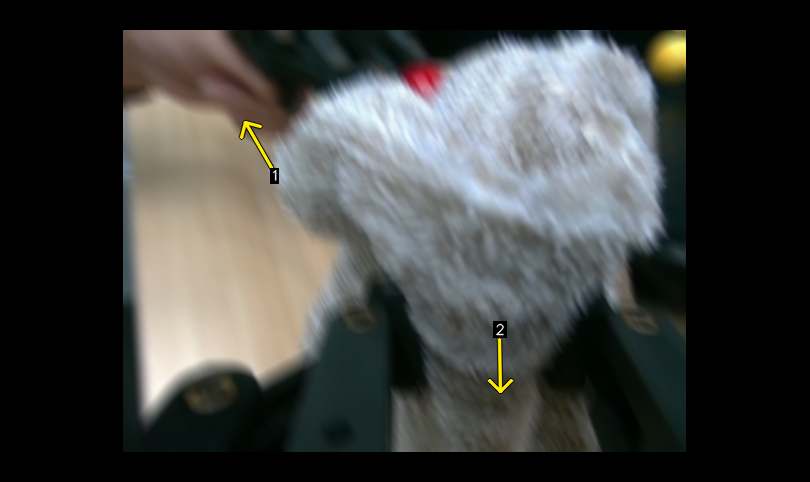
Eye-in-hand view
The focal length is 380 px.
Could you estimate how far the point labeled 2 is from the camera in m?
~0.078 m

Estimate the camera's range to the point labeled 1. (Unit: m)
~0.227 m

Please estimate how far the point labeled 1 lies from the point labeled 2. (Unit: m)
~0.211 m

